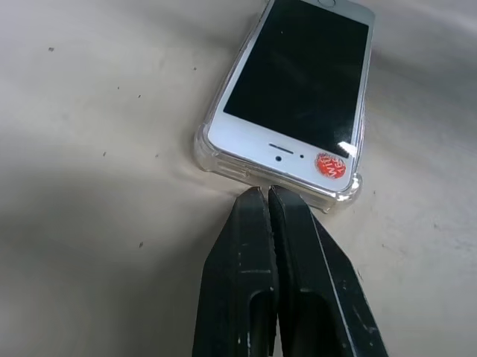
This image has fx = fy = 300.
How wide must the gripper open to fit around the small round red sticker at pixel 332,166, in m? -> 0.011m.
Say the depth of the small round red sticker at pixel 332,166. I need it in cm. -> 10.5cm.
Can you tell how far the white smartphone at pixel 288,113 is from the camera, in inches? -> 4.5in.
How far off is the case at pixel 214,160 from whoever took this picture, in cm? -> 10.2cm.
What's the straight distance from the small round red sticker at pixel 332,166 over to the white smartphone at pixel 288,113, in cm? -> 2.7cm.
